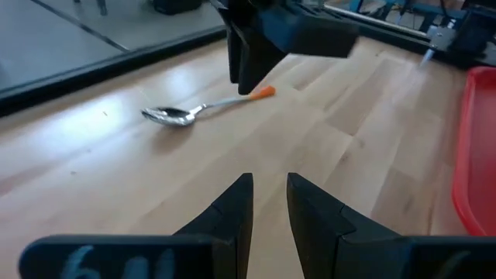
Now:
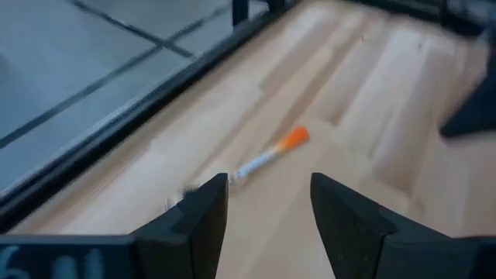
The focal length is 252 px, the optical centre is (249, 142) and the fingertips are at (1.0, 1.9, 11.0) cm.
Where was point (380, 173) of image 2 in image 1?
[332, 120]
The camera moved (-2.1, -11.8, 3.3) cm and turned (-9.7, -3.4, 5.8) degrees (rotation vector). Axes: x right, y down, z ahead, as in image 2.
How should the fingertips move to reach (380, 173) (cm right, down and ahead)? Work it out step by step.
Match in image 1: (332, 120)
Lens distortion: small
With the camera's turn undone = (332, 120) rotated by (9.7, 3.4, -5.8) degrees = (347, 65)
Parallax in y = 65 - 173 = -108 px
Pixels from centre = 65 - 142 = -77 px
Depth = (focal length * move down - pixels from centre * move ahead) / parallax = (252 * (-11.8) - (-77) * 3.3) / (-108) = (-2973.6 - (-254.1)) / (-108) = -2719.5 / (-108) = 25.2 cm
Right of the camera = (x - centre x) * depth / focal length = (380 - 249) * 25.2 / 252 = 13.1 cm
Down from the camera = (y - centre y) * depth / focal length = (173 - 142) * 25.2 / 252 = 3.1 cm
Offset = (right, down, depth) - fingertips = (13.1, 3.1, 25.2) - (1.0, 1.9, 11.0) = (12.1, 1.2, 14.2) cm
Is that point where the fingertips would close? no
